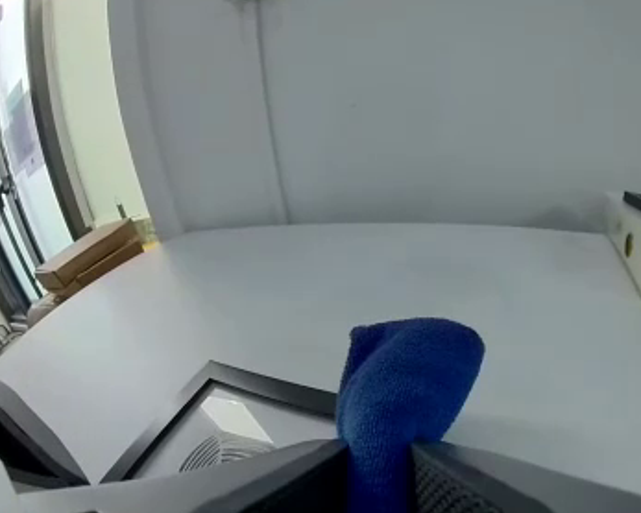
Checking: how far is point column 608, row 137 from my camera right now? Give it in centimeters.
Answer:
32.9 cm
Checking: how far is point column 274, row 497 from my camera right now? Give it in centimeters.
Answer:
5.8 cm
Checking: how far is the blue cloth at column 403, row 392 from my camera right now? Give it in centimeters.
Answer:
9.5 cm
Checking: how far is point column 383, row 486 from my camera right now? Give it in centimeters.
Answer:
7.8 cm
